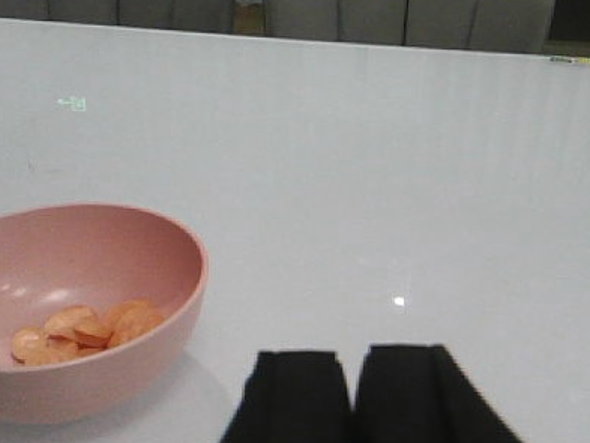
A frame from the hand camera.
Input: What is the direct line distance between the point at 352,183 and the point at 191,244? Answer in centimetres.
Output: 21.7
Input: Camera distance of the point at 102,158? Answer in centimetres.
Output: 59.4
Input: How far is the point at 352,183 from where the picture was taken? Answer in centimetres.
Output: 56.3
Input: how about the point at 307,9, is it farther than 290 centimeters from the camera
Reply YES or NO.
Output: NO
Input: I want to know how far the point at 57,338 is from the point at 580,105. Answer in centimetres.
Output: 56.1
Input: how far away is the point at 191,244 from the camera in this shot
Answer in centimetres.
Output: 37.3
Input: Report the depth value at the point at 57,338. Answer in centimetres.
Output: 37.0
